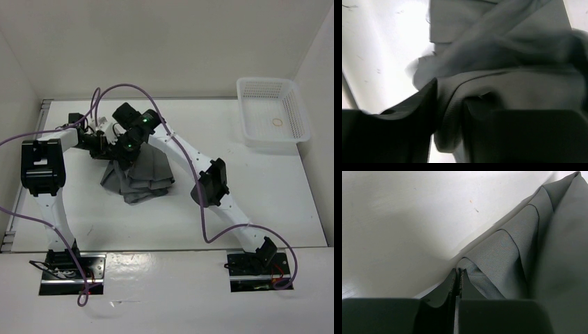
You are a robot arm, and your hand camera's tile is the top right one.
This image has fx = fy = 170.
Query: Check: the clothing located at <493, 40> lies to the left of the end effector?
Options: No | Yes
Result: No
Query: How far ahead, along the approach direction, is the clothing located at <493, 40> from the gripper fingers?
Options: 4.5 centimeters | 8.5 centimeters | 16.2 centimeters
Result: 8.5 centimeters
